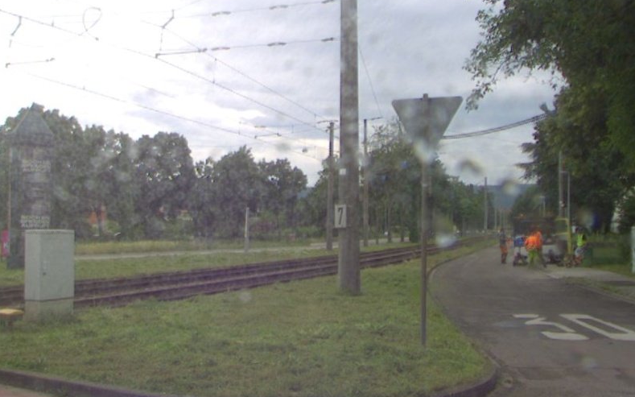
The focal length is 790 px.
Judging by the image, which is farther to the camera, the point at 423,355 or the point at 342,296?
the point at 342,296

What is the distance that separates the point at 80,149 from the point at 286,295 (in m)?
61.6

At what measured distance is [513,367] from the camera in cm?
977

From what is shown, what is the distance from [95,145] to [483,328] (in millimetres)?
63922

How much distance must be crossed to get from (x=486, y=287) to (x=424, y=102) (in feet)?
53.0

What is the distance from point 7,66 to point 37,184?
764 cm

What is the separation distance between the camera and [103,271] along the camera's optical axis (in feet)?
85.1

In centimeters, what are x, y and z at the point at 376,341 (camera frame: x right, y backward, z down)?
(73, -1039, 178)

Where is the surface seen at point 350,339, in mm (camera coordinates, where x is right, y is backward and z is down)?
(396, -10279, 1750)

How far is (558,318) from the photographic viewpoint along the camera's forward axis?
616 inches

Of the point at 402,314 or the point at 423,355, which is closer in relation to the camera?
the point at 423,355

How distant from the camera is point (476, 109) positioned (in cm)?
2713

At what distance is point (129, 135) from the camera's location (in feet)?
256

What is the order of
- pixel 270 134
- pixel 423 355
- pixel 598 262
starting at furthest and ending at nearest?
pixel 598 262
pixel 270 134
pixel 423 355

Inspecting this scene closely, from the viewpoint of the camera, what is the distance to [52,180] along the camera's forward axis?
2546 cm

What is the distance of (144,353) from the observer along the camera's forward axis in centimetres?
845

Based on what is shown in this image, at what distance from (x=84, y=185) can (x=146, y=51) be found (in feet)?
184

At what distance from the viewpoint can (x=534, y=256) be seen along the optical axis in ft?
117

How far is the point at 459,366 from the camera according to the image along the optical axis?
8.65 meters

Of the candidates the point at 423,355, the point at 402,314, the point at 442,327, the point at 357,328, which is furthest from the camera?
the point at 402,314

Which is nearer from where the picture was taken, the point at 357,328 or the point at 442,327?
the point at 357,328

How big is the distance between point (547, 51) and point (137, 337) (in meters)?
19.6

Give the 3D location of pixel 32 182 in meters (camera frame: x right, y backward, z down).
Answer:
(-9.28, -24.82, -0.51)
